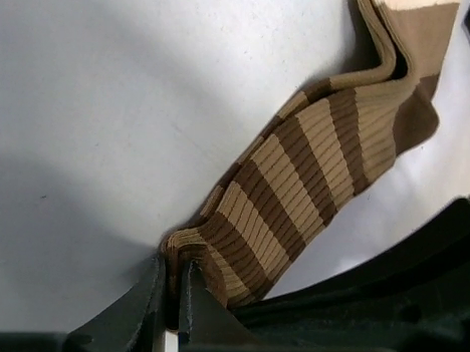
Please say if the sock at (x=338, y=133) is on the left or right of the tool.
Right.
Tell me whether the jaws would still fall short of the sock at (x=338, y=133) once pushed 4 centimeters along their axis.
Yes.
